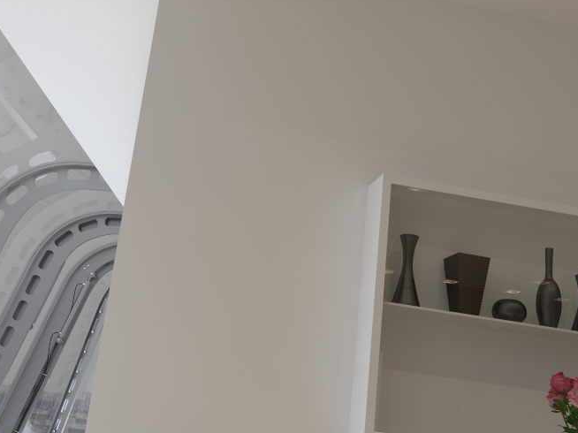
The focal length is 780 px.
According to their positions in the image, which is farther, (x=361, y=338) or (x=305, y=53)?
(x=305, y=53)

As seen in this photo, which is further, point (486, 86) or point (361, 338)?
point (486, 86)

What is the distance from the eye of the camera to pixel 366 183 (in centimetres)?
299

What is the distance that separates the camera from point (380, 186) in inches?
112

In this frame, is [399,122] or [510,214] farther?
[399,122]

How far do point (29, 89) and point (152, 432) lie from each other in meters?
3.54

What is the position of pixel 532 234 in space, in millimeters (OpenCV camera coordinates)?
(875, 65, 2903)

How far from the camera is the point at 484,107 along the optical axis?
3193 millimetres

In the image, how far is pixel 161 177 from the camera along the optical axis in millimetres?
2816

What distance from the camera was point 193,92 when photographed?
9.60 feet

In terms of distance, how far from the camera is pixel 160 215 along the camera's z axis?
109 inches

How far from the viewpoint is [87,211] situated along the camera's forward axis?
27.0ft

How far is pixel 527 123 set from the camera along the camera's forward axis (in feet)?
10.6

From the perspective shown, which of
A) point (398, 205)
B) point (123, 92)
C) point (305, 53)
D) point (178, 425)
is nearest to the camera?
point (178, 425)

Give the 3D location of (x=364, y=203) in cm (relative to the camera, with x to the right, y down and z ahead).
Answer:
(28, -5, 297)

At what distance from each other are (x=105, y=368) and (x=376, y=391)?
0.90 m

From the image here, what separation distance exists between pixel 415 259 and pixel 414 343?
0.29m

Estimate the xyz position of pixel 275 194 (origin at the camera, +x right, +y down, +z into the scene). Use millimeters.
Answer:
(-51, -80, 2898)

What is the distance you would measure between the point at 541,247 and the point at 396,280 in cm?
57

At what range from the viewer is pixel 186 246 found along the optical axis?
9.10 ft

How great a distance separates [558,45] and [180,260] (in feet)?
6.01

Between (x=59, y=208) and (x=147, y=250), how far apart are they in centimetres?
545

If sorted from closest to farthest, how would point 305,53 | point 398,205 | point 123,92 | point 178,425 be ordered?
point 178,425 < point 398,205 < point 305,53 < point 123,92
